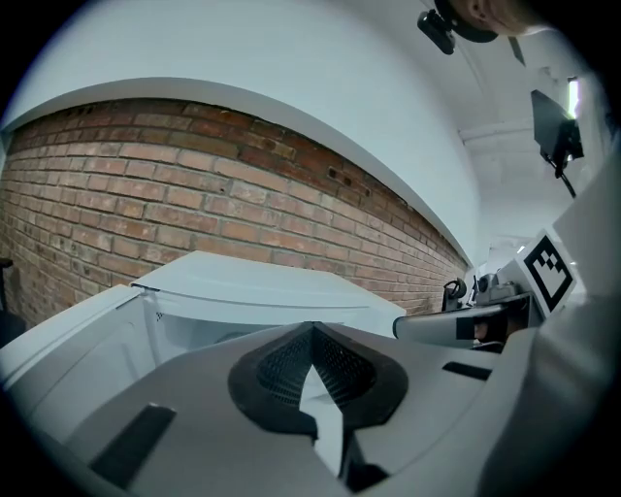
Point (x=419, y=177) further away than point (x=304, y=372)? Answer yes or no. yes
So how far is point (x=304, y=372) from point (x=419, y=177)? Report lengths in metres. roughly 0.801 m
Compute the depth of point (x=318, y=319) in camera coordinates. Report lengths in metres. roughly 0.209 m
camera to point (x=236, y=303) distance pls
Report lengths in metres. roughly 0.159 m
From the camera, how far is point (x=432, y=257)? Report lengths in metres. roughly 1.024 m
